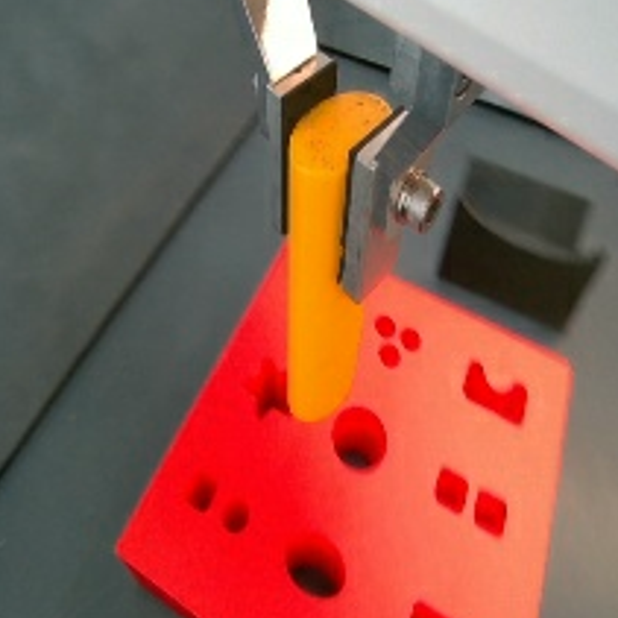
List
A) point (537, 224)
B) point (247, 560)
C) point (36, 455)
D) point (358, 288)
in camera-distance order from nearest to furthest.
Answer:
point (358, 288) < point (247, 560) < point (36, 455) < point (537, 224)

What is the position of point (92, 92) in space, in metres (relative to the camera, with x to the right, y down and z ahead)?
(-0.194, -0.146, 0.410)

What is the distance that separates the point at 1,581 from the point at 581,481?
41.6 cm

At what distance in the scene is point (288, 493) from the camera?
0.28 metres

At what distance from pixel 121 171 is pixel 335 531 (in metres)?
0.31

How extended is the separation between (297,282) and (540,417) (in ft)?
0.78

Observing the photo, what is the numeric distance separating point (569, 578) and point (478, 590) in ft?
0.32

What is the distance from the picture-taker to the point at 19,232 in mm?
354

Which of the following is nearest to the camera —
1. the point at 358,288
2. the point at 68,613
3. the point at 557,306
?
the point at 358,288

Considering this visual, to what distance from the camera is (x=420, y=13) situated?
72 mm

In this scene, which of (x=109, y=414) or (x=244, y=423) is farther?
(x=109, y=414)

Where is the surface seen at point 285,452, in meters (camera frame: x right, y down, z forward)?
(-0.015, 0.070, 0.295)

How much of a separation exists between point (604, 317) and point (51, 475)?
1.563 ft

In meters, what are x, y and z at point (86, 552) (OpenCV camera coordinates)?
(-0.154, 0.126, 0.309)

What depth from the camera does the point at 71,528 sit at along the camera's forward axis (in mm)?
316

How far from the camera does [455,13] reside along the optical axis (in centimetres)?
6.8

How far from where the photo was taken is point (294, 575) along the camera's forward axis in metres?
0.29

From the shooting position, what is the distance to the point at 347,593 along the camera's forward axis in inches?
10.02

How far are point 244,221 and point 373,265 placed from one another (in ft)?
1.15

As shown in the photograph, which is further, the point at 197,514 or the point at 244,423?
the point at 244,423

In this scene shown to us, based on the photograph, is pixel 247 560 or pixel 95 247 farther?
pixel 95 247

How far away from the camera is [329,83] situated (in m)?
0.14

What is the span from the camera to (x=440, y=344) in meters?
0.34
